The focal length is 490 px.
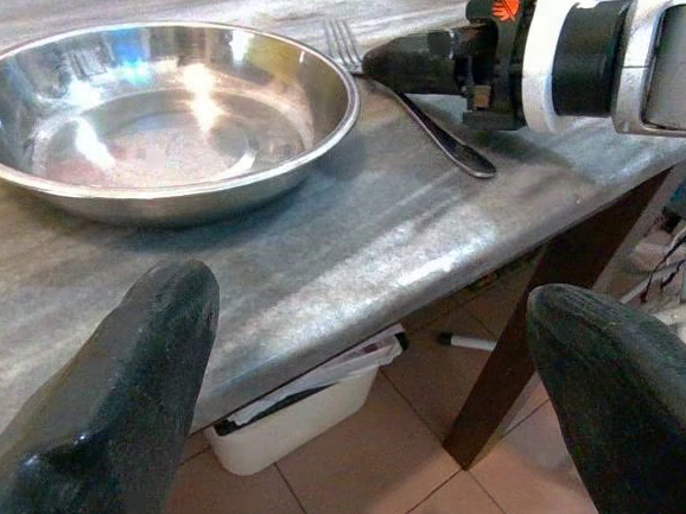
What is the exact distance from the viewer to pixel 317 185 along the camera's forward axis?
216 millimetres

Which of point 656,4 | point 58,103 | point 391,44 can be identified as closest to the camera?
point 656,4

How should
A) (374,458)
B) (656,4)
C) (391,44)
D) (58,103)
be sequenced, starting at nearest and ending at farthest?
1. (656,4)
2. (58,103)
3. (391,44)
4. (374,458)

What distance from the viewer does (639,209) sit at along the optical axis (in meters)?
0.42

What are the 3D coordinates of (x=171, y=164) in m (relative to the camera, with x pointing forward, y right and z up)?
(0.216, -0.077, 0.041)

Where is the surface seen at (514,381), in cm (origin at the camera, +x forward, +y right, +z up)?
(66.6, 23.8, -17.3)

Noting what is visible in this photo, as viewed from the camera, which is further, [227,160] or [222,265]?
[227,160]

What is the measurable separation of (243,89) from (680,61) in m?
0.19

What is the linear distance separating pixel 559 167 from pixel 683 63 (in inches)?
2.92

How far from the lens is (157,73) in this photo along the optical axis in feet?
0.80

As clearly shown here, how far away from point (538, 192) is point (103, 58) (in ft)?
0.72

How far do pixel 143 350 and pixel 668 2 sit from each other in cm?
20.5

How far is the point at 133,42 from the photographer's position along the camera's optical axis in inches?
9.54

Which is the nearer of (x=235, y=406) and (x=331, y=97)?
(x=235, y=406)

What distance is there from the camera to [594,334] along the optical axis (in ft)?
0.26

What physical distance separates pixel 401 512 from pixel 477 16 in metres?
0.78

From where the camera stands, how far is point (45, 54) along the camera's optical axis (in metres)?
0.22

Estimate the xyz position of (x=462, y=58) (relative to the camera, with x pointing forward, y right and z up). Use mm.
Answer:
(226, 56, 93)

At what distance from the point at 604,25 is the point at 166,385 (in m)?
0.20

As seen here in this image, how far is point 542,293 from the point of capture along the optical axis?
0.313 ft

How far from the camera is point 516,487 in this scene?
83.5 centimetres

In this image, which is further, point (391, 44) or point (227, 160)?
point (391, 44)

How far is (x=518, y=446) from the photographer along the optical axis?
2.905ft
